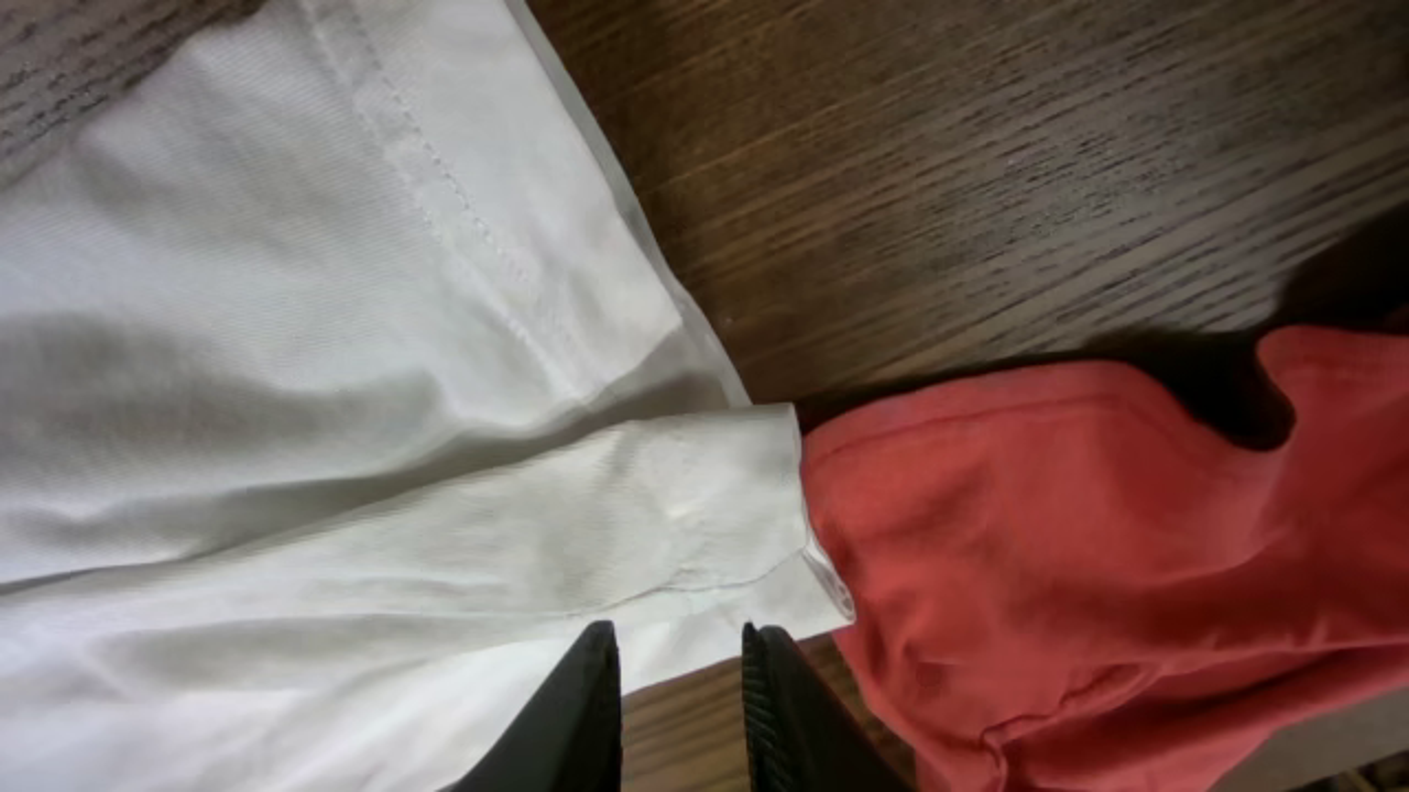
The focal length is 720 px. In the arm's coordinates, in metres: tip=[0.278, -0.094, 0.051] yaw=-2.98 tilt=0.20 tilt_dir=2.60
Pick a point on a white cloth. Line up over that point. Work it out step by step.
White cloth: at (359, 350)
Spot straight below the gripper: (665, 481)
Error right in the picture ~ -0.049 m
Error up in the picture ~ 0.023 m
Picture right, in the arm's axes = (cos(yaw), sin(yaw)) = (cos(-2.98), sin(-2.98)) = (-0.987, -0.161)
Picture up, in the arm's axes = (-sin(yaw), cos(yaw)) = (0.161, -0.987)
Move = error right * picture right + error up * picture up = -0.049 * (-0.987, -0.161) + 0.023 * (0.161, -0.987) = (0.052, -0.015) m
Goal = tip + move = (0.278, -0.094) + (0.052, -0.015) = (0.330, -0.109) m
Distance to move = sqrt(0.052**2 + (-0.015)**2) = 0.054 m
Lined up before the move (within 0.02 m)? 0.054 >= 0.02, so no
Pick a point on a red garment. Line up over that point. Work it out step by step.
Red garment: at (1128, 579)
Spot straight below the gripper: (665, 481)
Error right in the picture ~ 0.123 m
Error up in the picture ~ -0.061 m
Picture right, in the arm's axes = (cos(yaw), sin(yaw)) = (cos(-2.98), sin(-2.98)) = (-0.987, -0.161)
Picture up, in the arm's axes = (-sin(yaw), cos(yaw)) = (0.161, -0.987)
Move = error right * picture right + error up * picture up = 0.123 * (-0.987, -0.161) + (-0.061) * (0.161, -0.987) = (-0.131, 0.040) m
Goal = tip + move = (0.278, -0.094) + (-0.131, 0.040) = (0.147, -0.054) m
Distance to move = sqrt((-0.131)**2 + 0.040**2) = 0.137 m
Lined up before the move (within 0.02 m)? 0.137 >= 0.02, so no
